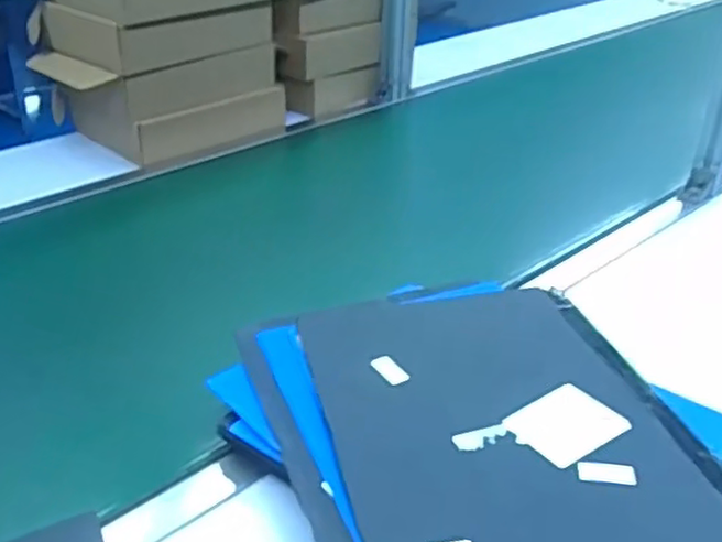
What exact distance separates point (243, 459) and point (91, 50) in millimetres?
864

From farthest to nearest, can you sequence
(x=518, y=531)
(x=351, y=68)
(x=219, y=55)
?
1. (x=351, y=68)
2. (x=219, y=55)
3. (x=518, y=531)

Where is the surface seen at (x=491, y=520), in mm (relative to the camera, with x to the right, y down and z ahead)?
(91, 175, 539)

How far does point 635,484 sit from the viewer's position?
0.566 meters

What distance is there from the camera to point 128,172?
127.3cm

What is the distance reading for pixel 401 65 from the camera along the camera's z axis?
5.247 feet

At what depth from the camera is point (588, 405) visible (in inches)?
24.99

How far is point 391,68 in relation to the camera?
1593mm

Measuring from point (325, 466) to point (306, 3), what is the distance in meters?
1.063

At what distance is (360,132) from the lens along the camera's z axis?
156.1 centimetres

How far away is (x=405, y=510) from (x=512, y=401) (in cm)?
14.9

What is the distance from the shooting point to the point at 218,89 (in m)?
1.354

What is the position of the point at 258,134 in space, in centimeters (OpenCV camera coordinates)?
(-20.0, -26.3, 143.5)

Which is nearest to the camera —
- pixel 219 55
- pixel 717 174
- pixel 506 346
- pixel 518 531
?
pixel 518 531

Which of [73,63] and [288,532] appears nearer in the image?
[288,532]

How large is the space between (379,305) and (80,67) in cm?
77.8

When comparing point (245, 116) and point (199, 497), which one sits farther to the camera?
point (245, 116)

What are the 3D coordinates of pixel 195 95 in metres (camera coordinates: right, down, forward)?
(-0.298, -0.315, 1.322)

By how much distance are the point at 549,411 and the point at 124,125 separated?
90.2 centimetres

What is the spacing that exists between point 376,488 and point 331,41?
1.114m

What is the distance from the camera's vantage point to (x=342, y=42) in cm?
150.5

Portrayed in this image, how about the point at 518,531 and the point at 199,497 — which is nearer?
the point at 518,531

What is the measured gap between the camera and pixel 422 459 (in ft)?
1.927
